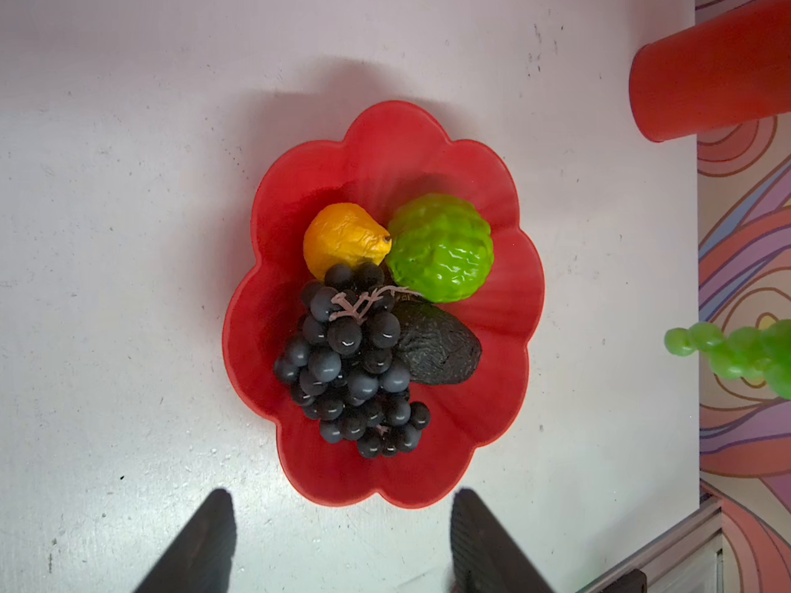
Identify the smaller object in real life: the bumpy green ball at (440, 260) or the red scalloped fruit bowl at (394, 159).
The bumpy green ball
which way does the avocado move in the image to get to the bumpy green ball, up or down?
Up
Is the yellow fruit at (344, 234) too wide to grasp if the fingers open to 27 mm? Answer yes or no.
Yes
How do I get the red scalloped fruit bowl at (394, 159) to the location of the avocado at (440, 349)? Answer in camera directions: left/right, up/down, forward/back. Answer in millimetres.
28 mm to the right, 124 mm down, 19 mm back
If someone slid the avocado over to the yellow fruit at (344, 234), would it travel up or down in the frame?
Up
